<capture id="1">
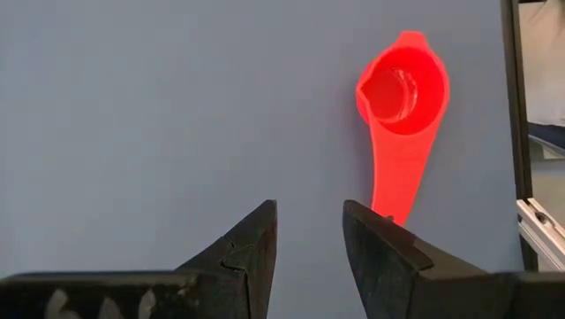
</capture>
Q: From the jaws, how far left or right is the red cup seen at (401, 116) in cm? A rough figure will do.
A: 7 cm to the right
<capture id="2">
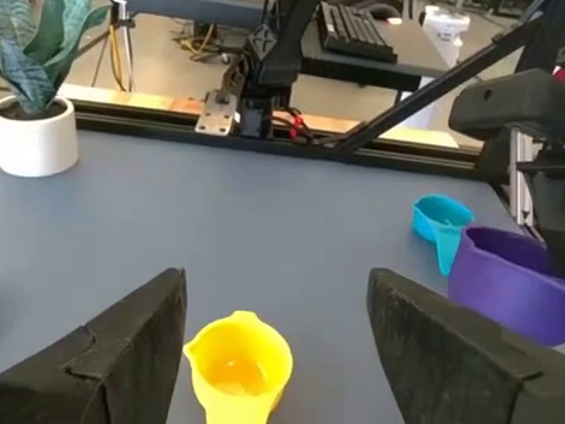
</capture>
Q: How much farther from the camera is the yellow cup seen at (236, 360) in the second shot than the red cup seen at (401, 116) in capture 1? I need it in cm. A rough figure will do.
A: 16 cm
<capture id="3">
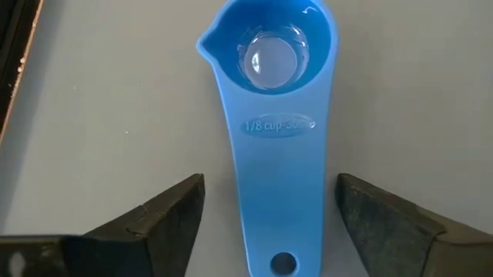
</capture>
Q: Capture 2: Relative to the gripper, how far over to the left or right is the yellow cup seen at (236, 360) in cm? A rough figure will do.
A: 1 cm to the left
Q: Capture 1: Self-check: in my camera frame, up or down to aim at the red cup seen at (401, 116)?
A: up
